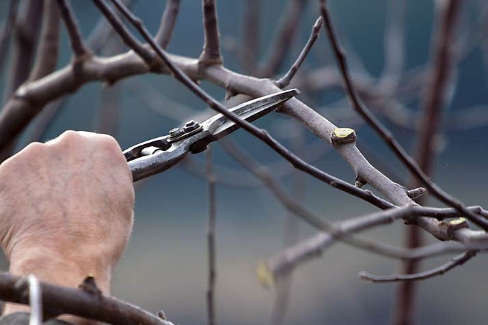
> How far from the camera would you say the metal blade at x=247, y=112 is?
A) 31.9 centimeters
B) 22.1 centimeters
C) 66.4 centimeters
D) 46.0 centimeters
C)
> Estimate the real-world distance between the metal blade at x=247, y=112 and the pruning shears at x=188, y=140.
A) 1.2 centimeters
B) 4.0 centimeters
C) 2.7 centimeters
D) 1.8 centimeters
B)
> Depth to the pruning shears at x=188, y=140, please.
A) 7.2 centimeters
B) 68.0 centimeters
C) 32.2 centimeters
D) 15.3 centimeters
B)
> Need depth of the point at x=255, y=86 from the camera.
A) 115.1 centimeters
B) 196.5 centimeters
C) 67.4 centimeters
C)
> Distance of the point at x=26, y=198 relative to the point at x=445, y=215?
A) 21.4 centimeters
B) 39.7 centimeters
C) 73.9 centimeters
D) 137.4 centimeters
A)
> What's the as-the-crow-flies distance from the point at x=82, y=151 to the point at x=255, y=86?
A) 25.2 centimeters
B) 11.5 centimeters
B)
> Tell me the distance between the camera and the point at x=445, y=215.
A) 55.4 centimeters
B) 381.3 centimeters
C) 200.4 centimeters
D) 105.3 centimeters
A)
